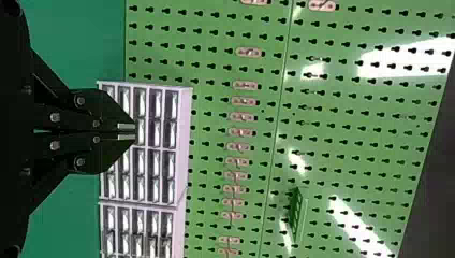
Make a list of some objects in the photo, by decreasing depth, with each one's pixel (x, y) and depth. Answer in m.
1. green pegboard: [312, 130], 0.743 m
2. green metal bracket: [298, 209], 0.738 m

